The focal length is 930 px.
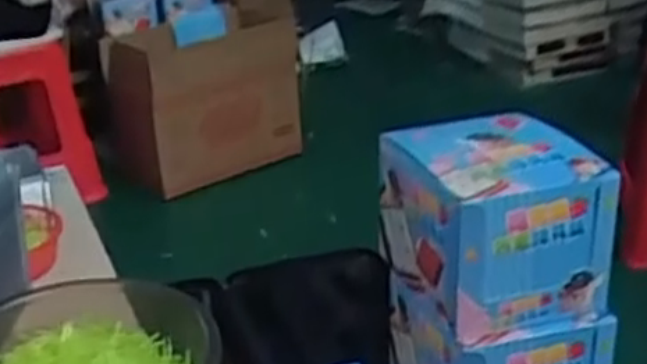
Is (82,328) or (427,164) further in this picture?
(427,164)

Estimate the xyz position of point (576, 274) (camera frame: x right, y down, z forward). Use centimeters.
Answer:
(22.1, 8.1, 83.5)

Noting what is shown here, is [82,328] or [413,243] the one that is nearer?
[82,328]

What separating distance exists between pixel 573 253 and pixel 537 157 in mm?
91

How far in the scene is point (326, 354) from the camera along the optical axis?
216.8cm

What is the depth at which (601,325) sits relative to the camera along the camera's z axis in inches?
33.76

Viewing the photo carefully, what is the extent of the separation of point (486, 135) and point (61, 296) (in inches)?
16.84

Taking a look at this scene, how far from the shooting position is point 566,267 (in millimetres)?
830

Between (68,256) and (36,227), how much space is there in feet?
0.32

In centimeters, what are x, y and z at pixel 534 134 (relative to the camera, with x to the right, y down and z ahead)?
(20.1, -4.6, 90.5)

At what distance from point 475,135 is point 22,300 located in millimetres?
452

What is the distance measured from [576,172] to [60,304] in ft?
1.51

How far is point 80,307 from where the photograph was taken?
2.555ft

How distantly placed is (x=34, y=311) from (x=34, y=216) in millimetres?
273

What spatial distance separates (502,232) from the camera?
79.0cm

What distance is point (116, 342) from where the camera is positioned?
76.7 cm

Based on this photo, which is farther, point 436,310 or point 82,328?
point 436,310

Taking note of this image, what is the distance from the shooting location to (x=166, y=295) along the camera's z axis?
2.638ft

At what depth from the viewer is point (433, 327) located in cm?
86.4

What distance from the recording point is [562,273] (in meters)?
0.83

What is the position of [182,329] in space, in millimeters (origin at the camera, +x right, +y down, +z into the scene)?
(-129, 136, 840)
